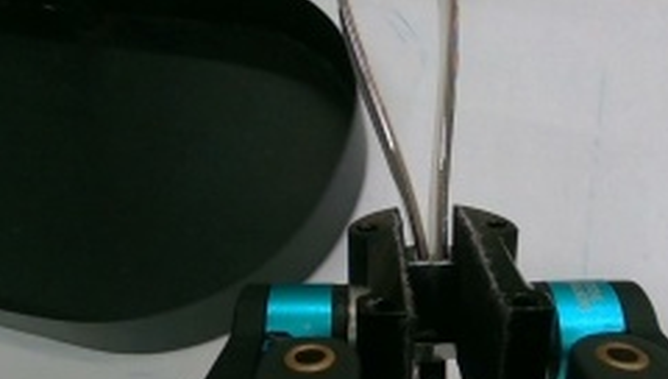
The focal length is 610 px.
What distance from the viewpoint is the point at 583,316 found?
3.08 inches

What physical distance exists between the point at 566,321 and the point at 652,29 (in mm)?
208

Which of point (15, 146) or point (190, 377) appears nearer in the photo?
point (190, 377)

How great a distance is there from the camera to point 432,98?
0.24 metres

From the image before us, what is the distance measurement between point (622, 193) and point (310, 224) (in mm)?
108

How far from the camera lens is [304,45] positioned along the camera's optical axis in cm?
26.0

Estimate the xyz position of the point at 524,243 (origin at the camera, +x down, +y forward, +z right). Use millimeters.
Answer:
(18, 199, 64)

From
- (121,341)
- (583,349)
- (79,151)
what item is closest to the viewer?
(583,349)

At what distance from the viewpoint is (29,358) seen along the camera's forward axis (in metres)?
0.20

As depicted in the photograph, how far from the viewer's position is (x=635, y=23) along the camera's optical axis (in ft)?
0.81

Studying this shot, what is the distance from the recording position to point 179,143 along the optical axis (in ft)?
0.80

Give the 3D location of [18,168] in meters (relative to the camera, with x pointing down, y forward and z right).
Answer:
(-0.008, 0.250, -0.126)

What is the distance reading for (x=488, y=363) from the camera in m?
0.08

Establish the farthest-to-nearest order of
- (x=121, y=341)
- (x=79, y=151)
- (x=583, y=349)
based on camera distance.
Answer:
(x=79, y=151), (x=121, y=341), (x=583, y=349)

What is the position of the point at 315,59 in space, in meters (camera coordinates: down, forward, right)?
(-0.053, 0.257, -0.007)

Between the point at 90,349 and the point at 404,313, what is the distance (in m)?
0.16

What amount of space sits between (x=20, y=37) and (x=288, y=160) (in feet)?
0.50

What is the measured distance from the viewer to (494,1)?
0.867ft

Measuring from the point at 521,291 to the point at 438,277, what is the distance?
0.081ft

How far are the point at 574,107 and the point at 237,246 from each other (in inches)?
5.33

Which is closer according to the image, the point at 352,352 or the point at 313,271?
the point at 352,352

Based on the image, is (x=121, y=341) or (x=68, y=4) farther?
(x=68, y=4)

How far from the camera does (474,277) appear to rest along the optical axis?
9.1 centimetres
